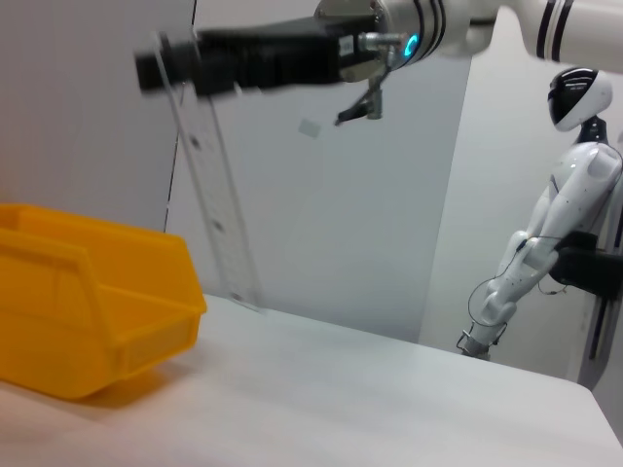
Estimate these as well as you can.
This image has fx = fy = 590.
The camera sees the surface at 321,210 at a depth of 32.6 inches.
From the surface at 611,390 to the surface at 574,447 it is 57.7 inches.
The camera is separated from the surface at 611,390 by 70.6 inches.
